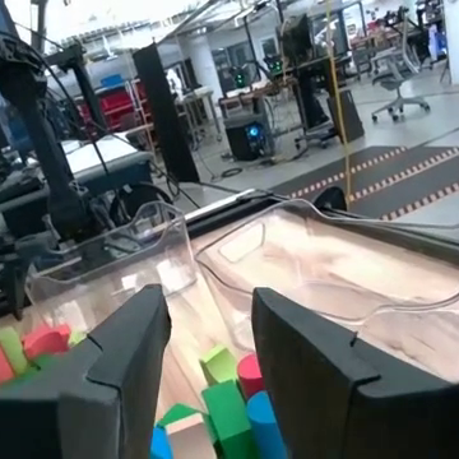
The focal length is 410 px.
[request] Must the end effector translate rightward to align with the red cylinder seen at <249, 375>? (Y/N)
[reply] Y.
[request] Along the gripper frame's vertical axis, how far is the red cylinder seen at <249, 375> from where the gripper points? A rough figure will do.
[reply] Down: 154 mm.
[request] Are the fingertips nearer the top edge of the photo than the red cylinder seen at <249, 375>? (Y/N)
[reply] Y.
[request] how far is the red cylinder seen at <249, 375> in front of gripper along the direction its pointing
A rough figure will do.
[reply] 155 mm.
